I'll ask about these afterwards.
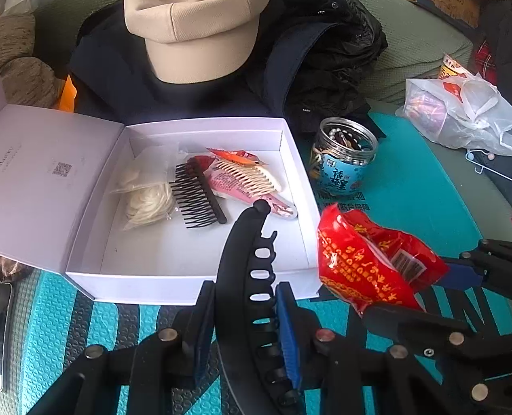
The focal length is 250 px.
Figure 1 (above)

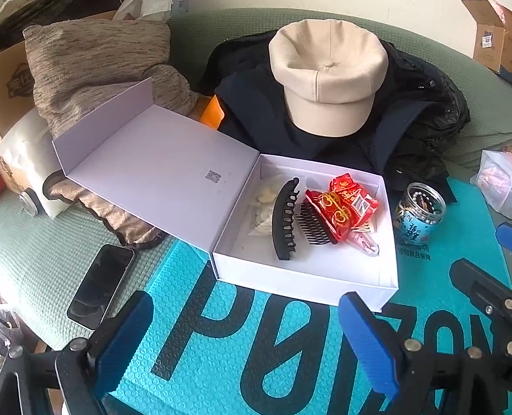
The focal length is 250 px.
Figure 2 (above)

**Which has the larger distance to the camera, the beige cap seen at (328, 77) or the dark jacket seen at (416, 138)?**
the dark jacket

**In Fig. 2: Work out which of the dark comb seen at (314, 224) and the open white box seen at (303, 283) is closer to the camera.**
the open white box

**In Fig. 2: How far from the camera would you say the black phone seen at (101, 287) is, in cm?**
30.2 cm

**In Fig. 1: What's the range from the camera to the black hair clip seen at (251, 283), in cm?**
11.5 cm

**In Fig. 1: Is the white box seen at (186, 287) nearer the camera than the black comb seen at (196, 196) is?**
yes

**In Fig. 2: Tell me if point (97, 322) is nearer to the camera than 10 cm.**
no

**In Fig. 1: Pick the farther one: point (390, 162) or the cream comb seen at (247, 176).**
point (390, 162)

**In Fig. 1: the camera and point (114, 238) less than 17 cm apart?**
no

